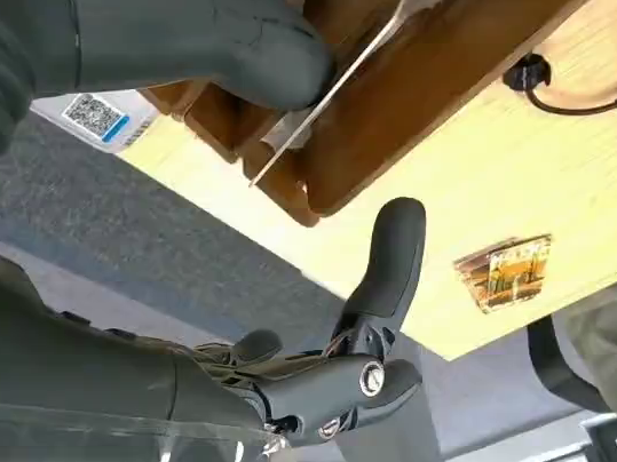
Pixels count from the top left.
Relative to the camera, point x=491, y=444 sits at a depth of 3216mm.
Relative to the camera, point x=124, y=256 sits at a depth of 1531mm.
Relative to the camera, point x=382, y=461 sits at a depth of 1114mm.
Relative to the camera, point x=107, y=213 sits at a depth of 1398mm.
